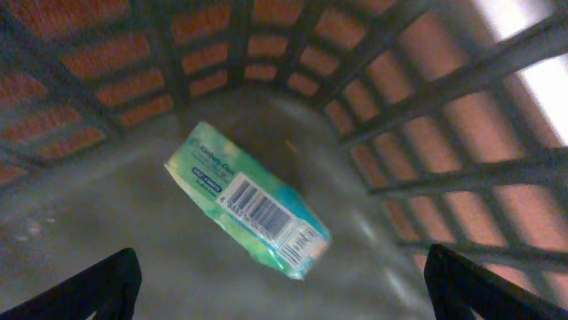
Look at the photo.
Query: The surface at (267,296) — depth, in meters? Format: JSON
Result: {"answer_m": 0.167}
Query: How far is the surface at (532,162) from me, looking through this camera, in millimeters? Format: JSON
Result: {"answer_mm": 94}
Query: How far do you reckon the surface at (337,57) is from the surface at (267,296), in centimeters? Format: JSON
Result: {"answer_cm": 13.7}
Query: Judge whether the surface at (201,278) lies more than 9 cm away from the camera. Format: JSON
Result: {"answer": true}
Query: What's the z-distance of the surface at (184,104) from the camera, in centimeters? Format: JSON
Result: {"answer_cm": 16.2}
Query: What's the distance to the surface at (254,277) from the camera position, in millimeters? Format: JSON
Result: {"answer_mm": 167}
